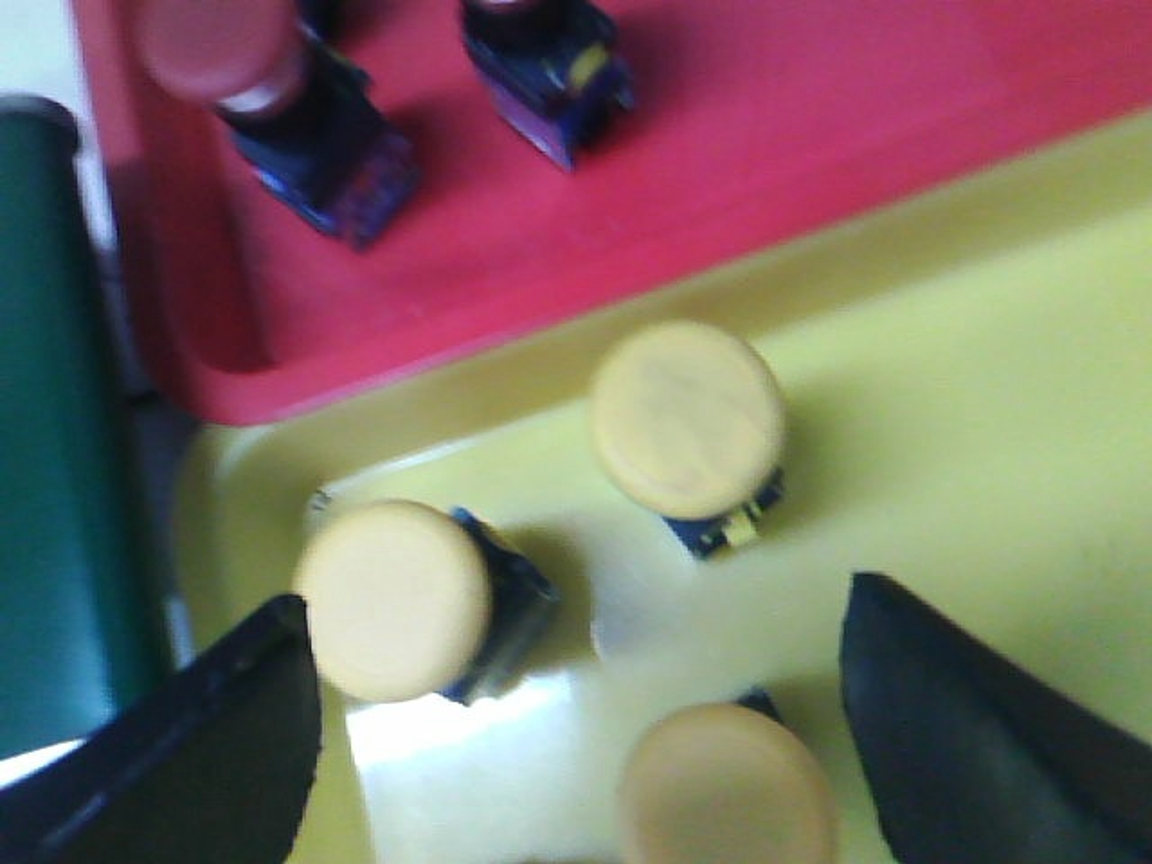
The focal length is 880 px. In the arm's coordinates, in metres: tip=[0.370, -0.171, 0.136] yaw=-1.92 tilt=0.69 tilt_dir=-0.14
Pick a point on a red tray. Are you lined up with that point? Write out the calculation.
Red tray: at (789, 116)
Going straight down, the gripper lands at: (674, 673)
Offset right in the image ≈ 0.043 m
Offset up in the image ≈ 0.156 m
Image right, in the arm's axes = (cos(yaw), sin(yaw)) = (cos(-1.92), sin(-1.92)) = (-0.342, -0.940)
Image up, in the arm's axes = (-sin(yaw), cos(yaw)) = (0.940, -0.342)
Move = offset right * image right + offset up * image up = 0.043 * (-0.342, -0.940) + 0.156 * (0.940, -0.342) = (0.132, -0.094) m
New position = tip + move = (0.370, -0.171) + (0.132, -0.094) = (0.502, -0.265) m
Distance to move = sqrt(0.132^2 + (-0.094)^2) = 0.162 m
Lined up (within 0.02 m)? 0.162 >= 0.02, so no
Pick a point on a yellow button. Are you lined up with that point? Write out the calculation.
Yellow button: at (389, 576)
Going straight down, the gripper lands at: (674, 673)
Offset right in the image ≈ -0.046 m
Offset up in the image ≈ 0.017 m
Image right, in the arm's axes = (cos(yaw), sin(yaw)) = (cos(-1.92), sin(-1.92)) = (-0.342, -0.940)
Image up, in the arm's axes = (-sin(yaw), cos(yaw)) = (0.940, -0.342)
Move = offset right * image right + offset up * image up = -0.046 * (-0.342, -0.940) + 0.017 * (0.940, -0.342) = (0.032, 0.037) m
New position = tip + move = (0.370, -0.171) + (0.032, 0.037) = (0.402, -0.134) m
Distance to move = sqrt(0.032^2 + 0.037^2) = 0.049 m
Lined up (within 0.02 m)? 0.049 >= 0.02, so no
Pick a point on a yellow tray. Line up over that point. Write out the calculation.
Yellow tray: at (954, 337)
Going straight down, the gripper lands at: (674, 673)
Offset right in the image ≈ 0.081 m
Offset up in the image ≈ 0.086 m
Image right, in the arm's axes = (cos(yaw), sin(yaw)) = (cos(-1.92), sin(-1.92)) = (-0.342, -0.940)
Image up, in the arm's axes = (-sin(yaw), cos(yaw)) = (0.940, -0.342)
Move = offset right * image right + offset up * image up = 0.081 * (-0.342, -0.940) + 0.086 * (0.940, -0.342) = (0.053, -0.106) m
New position = tip + move = (0.370, -0.171) + (0.053, -0.106) = (0.423, -0.277) m
Distance to move = sqrt(0.053^2 + (-0.106)^2) = 0.119 m
Lined up to begin with (within 0.02 m)? 0.119 >= 0.02, so no
